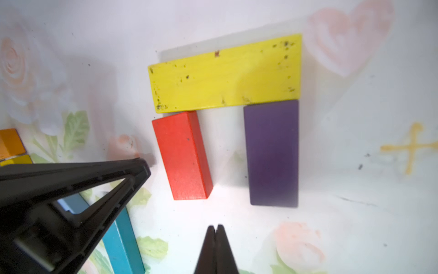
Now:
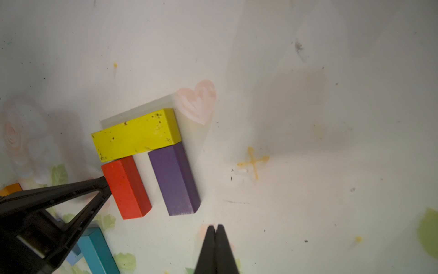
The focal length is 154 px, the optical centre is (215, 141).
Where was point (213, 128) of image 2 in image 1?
[361, 85]
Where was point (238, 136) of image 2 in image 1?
[403, 103]
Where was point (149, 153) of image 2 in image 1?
[245, 109]
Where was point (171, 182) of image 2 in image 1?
[273, 157]
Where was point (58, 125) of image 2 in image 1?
[86, 52]
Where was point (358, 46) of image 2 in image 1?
out of view
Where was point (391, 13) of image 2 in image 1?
out of view
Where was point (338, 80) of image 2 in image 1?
out of view
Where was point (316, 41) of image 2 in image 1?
out of view
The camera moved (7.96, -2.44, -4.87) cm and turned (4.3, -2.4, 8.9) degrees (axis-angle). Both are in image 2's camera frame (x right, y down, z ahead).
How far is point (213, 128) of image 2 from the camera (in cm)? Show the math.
Same point in image 1: (361, 85)
Lens distortion: small
With the camera's turn undone = (361, 85) rotated by (-4.3, 2.4, -8.9) degrees = (359, 73)
Shift in x = 359 - 213 = 146 px
Pixels from centre = 359 - 215 = 144 px
Depth = (focal length * move right - pixels from centre * move ahead) / shift = (154 * 7.96 - 144 * (-4.87)) / 146 = (1225.84 - (-701.28)) / 146 = 1927.12 / 146 = 13.2 cm
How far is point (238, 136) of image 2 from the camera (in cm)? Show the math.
Same point in image 1: (403, 103)
Lens distortion: small
With the camera's turn undone = (403, 103) rotated by (-4.3, 2.4, -8.9) degrees = (408, 84)
Shift in x = 408 - 238 = 170 px
Pixels from centre = 408 - 215 = 193 px
Depth = (focal length * move right - pixels from centre * move ahead) / shift = (154 * 7.96 - 193 * (-4.87)) / 170 = (1225.84 - (-939.91)) / 170 = 2165.75 / 170 = 12.7 cm
